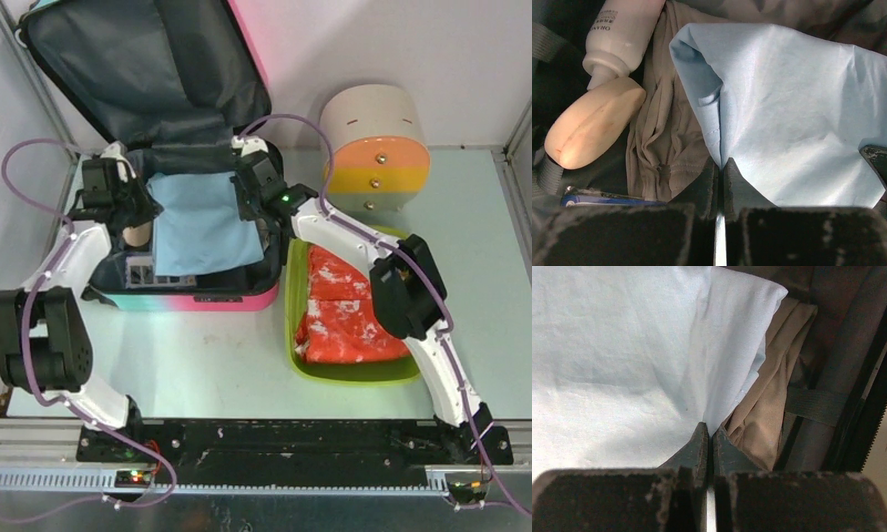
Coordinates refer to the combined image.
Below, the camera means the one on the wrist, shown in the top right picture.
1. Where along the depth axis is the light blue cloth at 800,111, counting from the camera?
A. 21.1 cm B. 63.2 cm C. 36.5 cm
A. 21.1 cm
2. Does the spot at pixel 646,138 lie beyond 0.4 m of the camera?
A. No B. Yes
A. No
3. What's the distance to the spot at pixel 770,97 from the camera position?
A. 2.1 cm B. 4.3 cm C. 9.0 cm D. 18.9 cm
D. 18.9 cm
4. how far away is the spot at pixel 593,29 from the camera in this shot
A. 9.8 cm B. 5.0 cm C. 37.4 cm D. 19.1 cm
D. 19.1 cm
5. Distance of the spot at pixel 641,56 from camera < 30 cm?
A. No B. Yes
B. Yes
